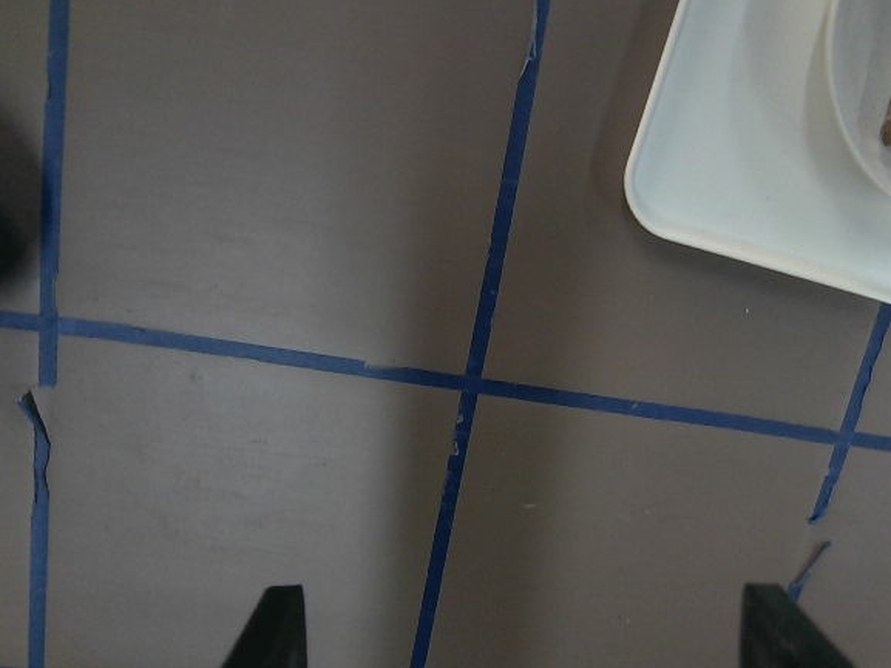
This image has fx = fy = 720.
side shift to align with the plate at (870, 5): 8.1 inches right
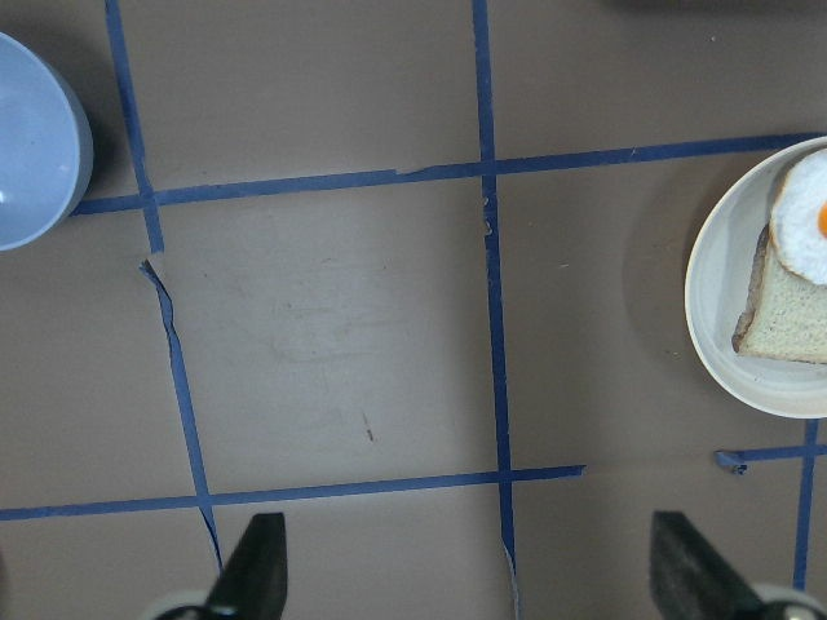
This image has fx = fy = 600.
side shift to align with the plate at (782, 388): 10.1 inches right
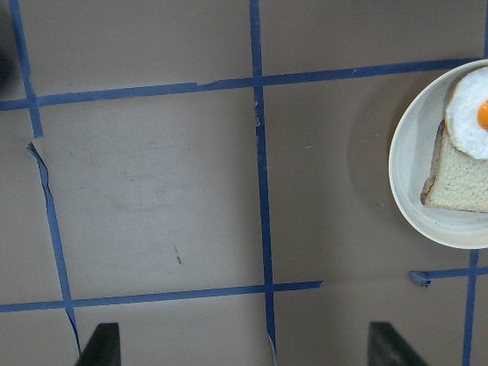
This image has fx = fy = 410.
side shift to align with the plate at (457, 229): 10.3 inches right
